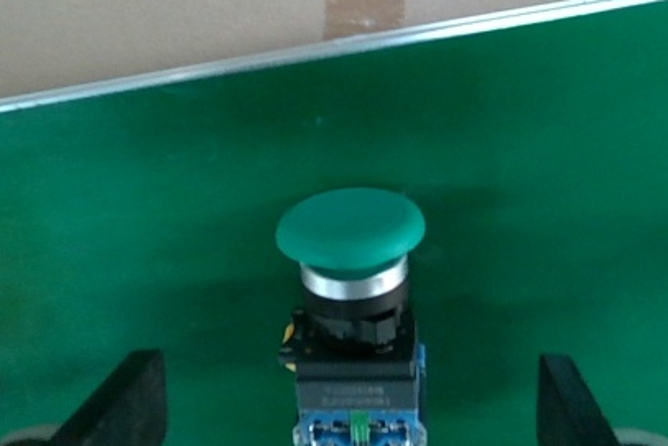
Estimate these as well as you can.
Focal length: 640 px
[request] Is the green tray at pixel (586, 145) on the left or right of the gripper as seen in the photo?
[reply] right
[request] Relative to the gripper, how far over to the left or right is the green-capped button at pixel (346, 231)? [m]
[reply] left: 0.003 m
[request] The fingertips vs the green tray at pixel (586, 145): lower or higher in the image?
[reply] lower
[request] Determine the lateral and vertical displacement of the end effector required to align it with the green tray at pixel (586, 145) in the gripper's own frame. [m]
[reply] right: 0.063 m, up: 0.056 m
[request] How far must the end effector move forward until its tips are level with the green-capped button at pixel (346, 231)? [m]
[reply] around 0.007 m
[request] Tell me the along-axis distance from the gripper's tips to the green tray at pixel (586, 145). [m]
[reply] around 0.019 m
